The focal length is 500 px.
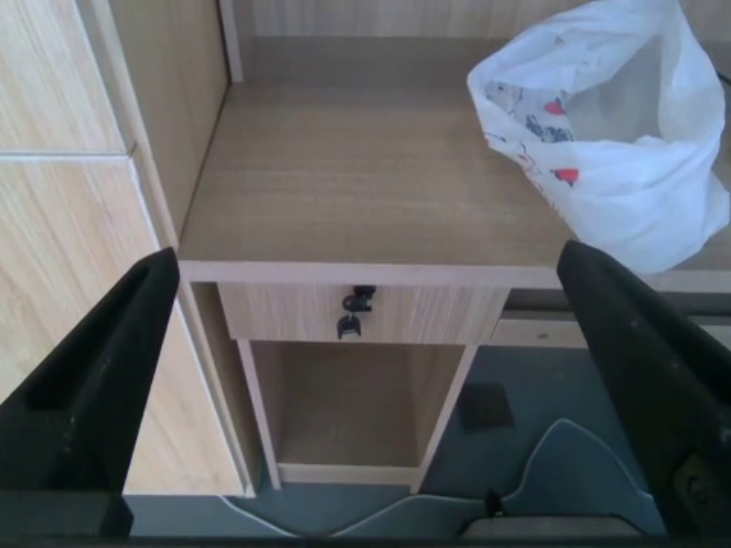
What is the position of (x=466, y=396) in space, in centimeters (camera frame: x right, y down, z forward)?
(21.5, 26.7, 109.2)

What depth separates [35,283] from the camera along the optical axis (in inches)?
17.78

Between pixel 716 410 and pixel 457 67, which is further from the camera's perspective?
pixel 457 67

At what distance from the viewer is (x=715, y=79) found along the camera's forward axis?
1.774 feet

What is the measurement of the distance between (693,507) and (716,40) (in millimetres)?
922

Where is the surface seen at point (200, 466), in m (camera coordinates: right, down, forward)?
(-0.262, 0.308, 0.769)

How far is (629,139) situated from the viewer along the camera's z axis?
22.77 inches

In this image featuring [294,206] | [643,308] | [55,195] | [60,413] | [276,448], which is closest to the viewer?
[60,413]

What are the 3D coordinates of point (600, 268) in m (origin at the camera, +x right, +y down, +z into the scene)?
(0.054, -0.001, 0.122)

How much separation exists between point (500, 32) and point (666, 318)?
0.745 meters

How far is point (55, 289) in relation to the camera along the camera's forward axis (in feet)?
1.509

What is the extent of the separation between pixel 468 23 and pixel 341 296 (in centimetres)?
48.0

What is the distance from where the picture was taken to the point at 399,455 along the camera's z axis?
904 mm

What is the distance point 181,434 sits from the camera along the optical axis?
0.686 meters

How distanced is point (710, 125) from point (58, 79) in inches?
21.17

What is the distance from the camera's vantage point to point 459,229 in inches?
19.25

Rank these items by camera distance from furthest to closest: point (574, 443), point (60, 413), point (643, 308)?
point (574, 443)
point (643, 308)
point (60, 413)

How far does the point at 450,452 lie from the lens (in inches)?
40.41

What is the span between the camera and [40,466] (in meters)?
0.068

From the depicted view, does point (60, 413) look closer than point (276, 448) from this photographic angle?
Yes

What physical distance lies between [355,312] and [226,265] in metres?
0.142

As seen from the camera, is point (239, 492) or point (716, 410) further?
point (239, 492)

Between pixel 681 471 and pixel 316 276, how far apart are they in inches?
15.06
